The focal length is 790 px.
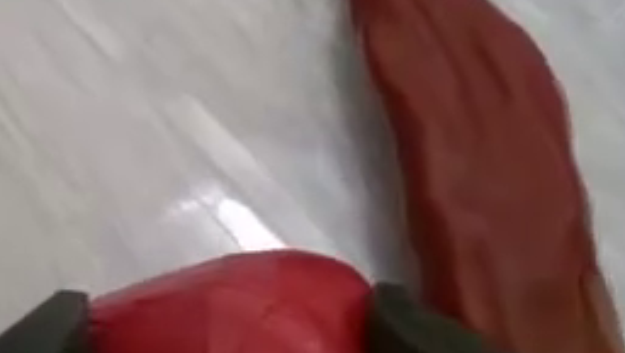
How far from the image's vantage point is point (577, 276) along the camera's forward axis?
0.482ft

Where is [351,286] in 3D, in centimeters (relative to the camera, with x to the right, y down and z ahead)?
(0.4, 1.4, 10.3)

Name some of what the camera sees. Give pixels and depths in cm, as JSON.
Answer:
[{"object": "smooth long red chilli", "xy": [487, 166], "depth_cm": 14.6}]

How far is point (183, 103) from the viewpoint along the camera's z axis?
17.0cm

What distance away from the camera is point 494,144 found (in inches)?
5.81

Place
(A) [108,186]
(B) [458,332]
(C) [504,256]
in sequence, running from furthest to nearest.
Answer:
1. (A) [108,186]
2. (C) [504,256]
3. (B) [458,332]

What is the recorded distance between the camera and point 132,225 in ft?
0.53

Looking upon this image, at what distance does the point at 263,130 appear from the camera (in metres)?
0.17

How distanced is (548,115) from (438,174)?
25mm

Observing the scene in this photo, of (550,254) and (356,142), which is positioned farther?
(356,142)

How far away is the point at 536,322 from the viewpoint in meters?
0.14

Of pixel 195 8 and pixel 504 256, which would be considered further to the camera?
pixel 195 8

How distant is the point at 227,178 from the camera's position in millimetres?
166

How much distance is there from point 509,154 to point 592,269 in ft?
0.08

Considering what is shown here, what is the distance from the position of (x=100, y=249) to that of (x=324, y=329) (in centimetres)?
7.9

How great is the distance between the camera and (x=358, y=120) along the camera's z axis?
174mm

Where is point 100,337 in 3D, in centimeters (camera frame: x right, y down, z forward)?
(-2.5, 1.9, 9.1)
